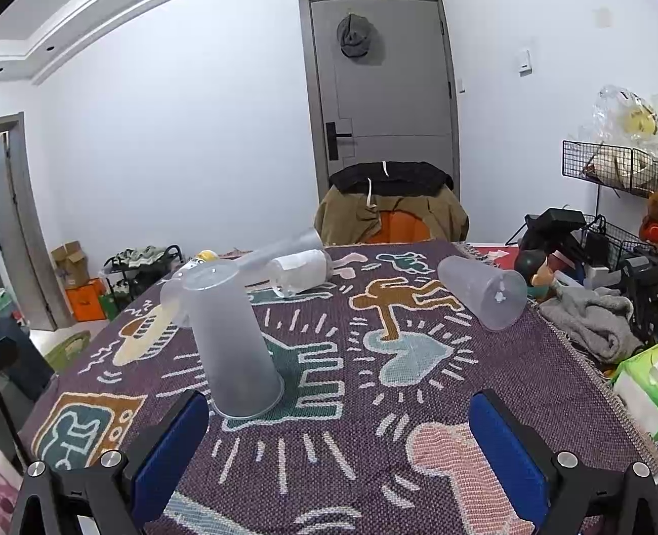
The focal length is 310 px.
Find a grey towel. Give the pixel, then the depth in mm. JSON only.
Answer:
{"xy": [585, 320], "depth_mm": 323}

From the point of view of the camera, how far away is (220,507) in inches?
7.45

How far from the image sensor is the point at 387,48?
1.526m

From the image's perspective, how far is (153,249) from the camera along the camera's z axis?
1925mm

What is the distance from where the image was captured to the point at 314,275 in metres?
0.537

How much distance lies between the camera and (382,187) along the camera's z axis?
3.981 feet

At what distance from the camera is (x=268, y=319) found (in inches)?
18.58

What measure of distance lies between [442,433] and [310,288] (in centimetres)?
35.2

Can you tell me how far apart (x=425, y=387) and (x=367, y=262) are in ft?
1.222

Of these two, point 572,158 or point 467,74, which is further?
point 467,74

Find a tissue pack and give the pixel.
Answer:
[656,387]

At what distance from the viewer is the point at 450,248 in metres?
0.684

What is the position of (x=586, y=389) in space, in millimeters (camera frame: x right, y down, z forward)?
(278, 121, 230)

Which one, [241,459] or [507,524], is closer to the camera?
[507,524]

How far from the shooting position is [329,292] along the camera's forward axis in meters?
0.537

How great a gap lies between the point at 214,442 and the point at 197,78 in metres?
2.096

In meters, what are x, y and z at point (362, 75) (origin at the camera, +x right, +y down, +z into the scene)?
(0.186, -1.157, 1.606)

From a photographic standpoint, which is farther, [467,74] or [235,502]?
[467,74]

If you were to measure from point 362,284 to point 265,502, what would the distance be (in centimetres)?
40.6
